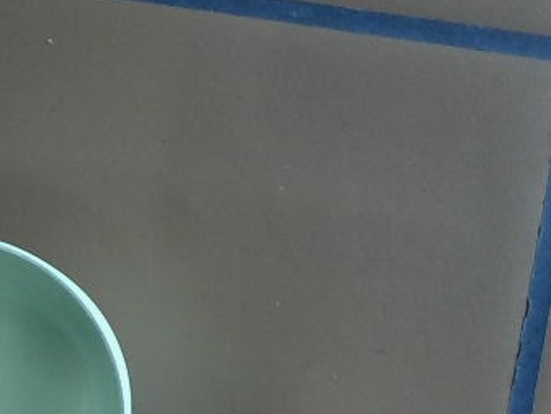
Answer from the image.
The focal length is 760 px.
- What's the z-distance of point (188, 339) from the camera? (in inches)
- That's 13 in.
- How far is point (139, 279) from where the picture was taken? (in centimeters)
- Somewhere near 33 cm.
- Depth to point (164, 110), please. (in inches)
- Maybe 13 in.
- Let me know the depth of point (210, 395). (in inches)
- It's roughly 13 in from the lens.
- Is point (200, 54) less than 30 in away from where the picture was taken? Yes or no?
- yes
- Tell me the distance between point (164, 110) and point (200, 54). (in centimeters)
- Around 3 cm.
